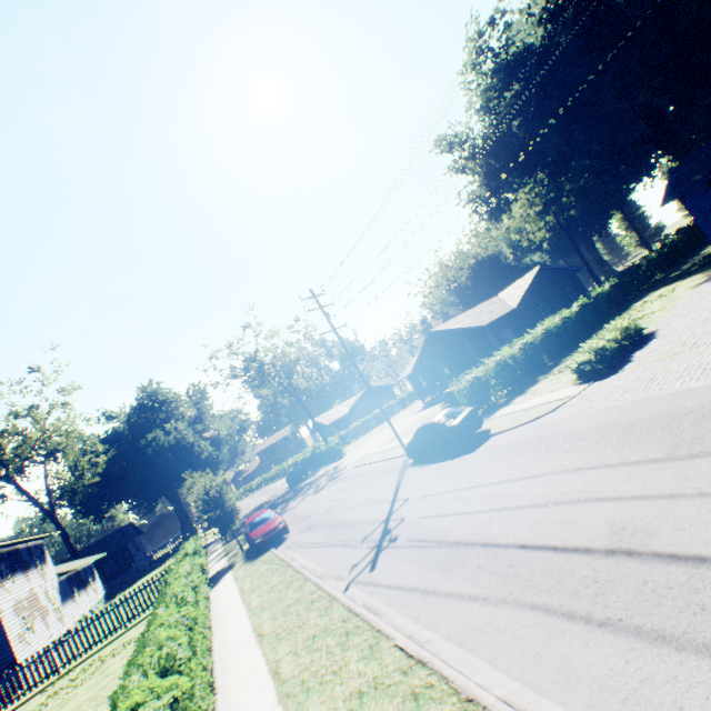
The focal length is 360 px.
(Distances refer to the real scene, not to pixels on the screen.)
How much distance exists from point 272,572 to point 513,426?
36.3 feet

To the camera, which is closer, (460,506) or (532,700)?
(532,700)

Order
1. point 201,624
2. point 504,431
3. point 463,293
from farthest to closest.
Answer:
point 463,293, point 504,431, point 201,624

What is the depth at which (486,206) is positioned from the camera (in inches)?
2143

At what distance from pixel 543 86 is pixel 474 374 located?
3112cm

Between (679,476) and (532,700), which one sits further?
(679,476)

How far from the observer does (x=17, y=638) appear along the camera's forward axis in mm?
21375

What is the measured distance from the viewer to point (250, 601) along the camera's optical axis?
1209 centimetres

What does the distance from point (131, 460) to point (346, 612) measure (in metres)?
58.7

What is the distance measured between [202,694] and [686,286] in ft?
99.2

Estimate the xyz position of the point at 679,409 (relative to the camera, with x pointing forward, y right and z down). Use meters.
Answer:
(8.24, 7.51, 1.25)

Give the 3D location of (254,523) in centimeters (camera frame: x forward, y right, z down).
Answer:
(1967, -556, 931)

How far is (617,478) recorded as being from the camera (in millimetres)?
7082

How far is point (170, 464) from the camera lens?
57.3 metres

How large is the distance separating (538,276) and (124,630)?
39.9 metres

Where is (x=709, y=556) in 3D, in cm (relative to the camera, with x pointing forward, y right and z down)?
(444, 442, 250)

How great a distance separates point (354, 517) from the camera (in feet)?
49.4

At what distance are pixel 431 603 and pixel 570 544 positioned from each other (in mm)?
2725

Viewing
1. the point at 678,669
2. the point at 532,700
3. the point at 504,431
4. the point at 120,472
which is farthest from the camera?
the point at 120,472

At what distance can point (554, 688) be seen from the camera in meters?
4.00

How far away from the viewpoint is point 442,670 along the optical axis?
4941 mm

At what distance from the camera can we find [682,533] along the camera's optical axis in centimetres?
497

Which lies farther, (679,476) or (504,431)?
(504,431)
